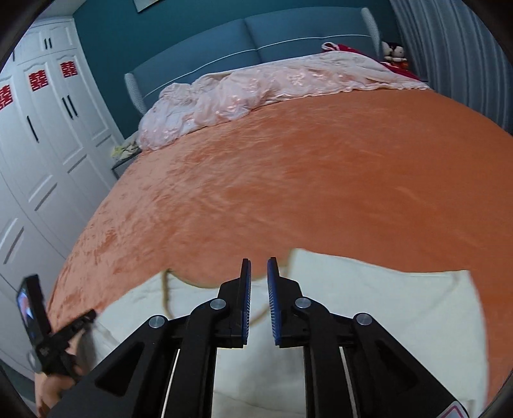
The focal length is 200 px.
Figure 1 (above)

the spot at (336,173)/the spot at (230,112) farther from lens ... the spot at (230,112)
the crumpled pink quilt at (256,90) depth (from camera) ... 804 millimetres
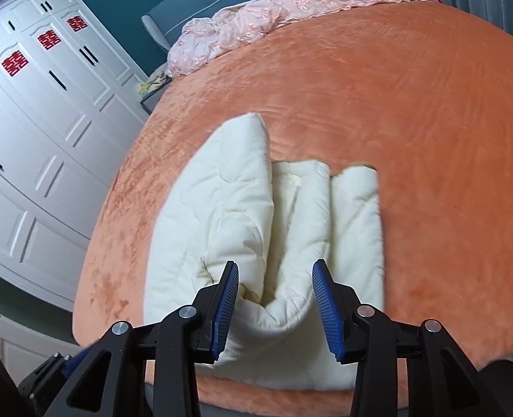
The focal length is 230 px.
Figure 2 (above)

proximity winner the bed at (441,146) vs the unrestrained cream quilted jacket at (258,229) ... the unrestrained cream quilted jacket
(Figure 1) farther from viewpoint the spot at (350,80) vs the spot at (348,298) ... the spot at (350,80)
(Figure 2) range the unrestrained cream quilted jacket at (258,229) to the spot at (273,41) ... 1086 millimetres
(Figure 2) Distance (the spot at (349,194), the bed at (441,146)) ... 196 millimetres
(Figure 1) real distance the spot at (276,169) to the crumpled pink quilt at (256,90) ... 652 millimetres
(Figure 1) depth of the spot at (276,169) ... 386 millimetres
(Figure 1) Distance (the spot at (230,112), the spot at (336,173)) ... 685 millimetres
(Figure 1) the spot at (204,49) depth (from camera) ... 964 millimetres
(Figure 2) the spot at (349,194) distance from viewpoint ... 230 millimetres
